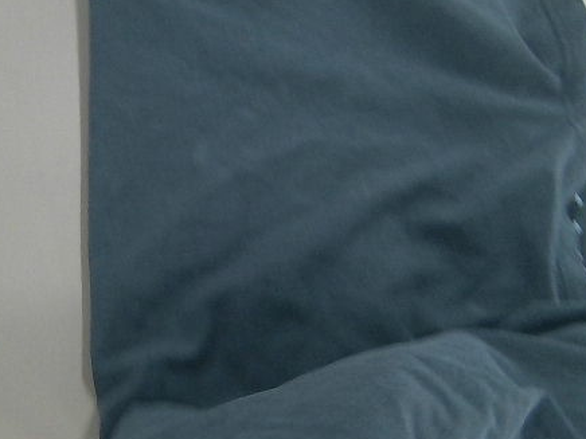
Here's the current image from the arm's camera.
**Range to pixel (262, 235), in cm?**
I'd say 37.3 cm.

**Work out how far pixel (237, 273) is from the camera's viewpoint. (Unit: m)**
About 0.362 m from the camera.

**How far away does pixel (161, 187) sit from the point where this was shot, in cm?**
Its depth is about 35.5 cm.

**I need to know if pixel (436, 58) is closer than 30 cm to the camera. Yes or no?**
no

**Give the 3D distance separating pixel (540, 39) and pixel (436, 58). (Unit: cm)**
Roughly 8.4 cm.

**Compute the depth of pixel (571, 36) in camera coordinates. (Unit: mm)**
It's roughly 471 mm from the lens.

